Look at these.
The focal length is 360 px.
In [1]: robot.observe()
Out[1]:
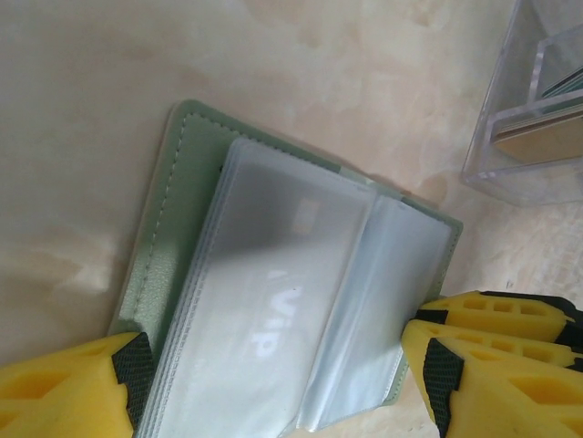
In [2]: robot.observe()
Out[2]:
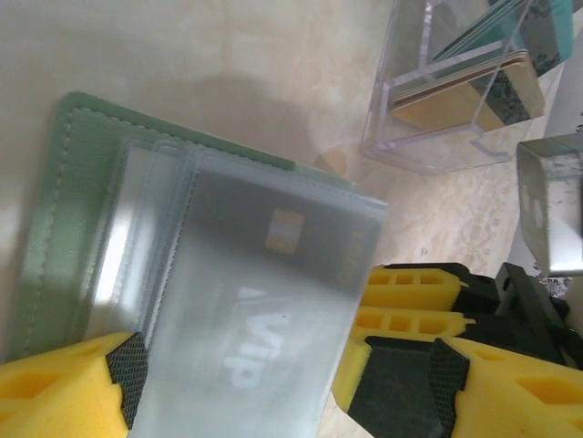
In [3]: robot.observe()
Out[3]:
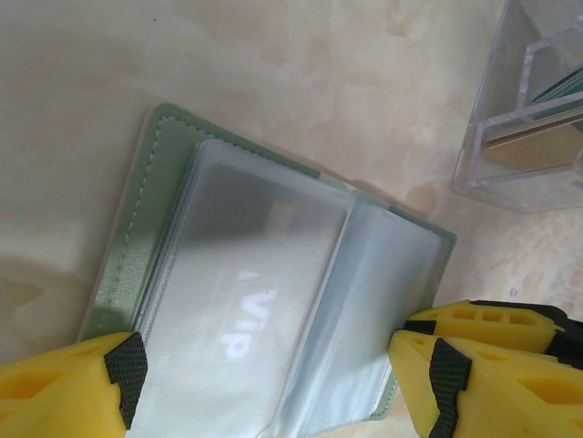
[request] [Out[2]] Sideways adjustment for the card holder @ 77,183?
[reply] 2in left.
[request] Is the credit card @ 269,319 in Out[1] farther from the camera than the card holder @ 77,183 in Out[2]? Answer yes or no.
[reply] Yes.
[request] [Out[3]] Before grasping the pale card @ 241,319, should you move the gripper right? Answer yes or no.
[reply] No.
